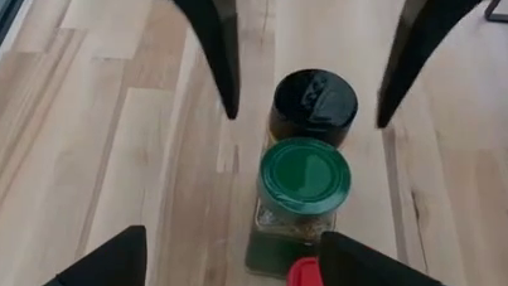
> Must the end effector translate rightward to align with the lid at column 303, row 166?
yep
